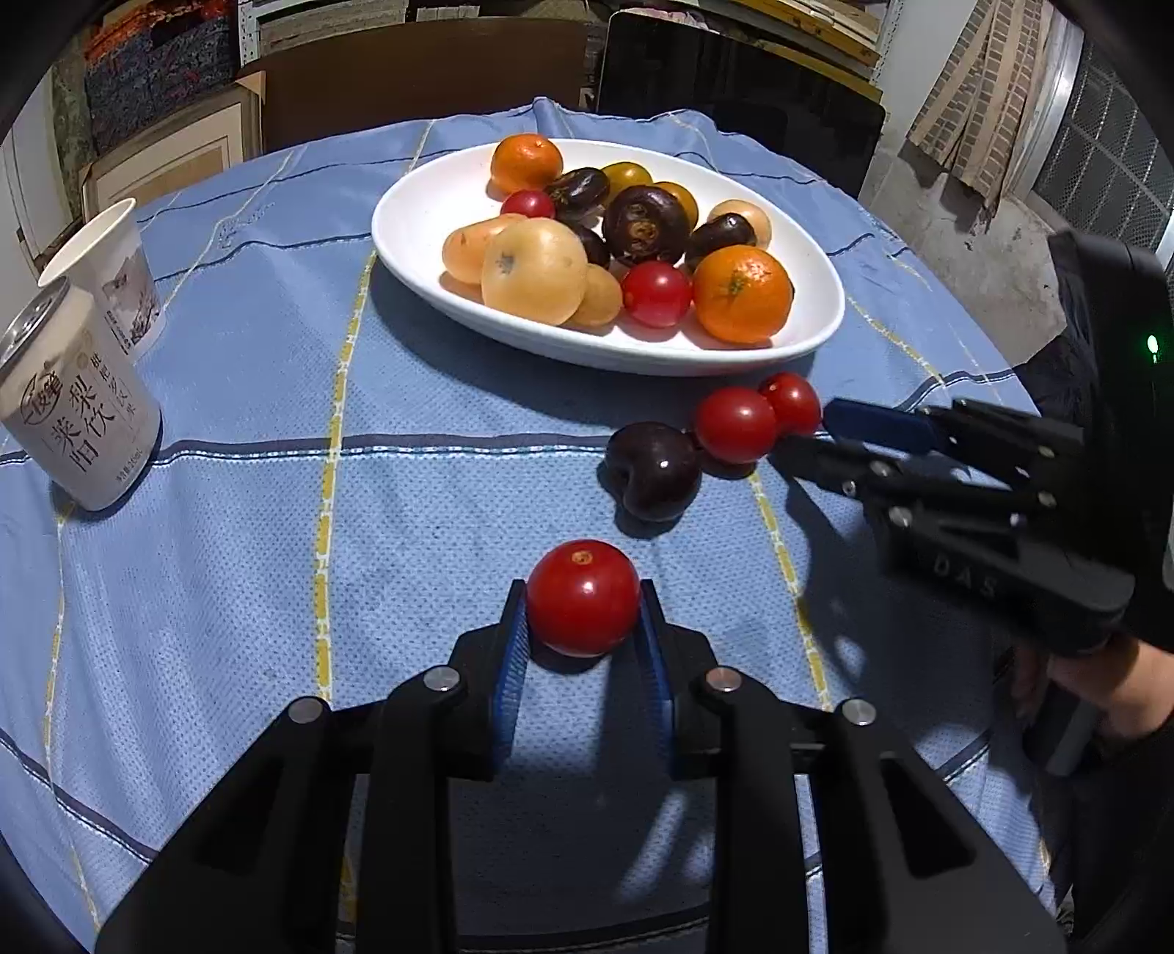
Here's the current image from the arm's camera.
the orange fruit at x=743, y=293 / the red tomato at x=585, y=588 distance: 135 millimeters
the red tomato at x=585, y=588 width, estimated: 27 millimeters
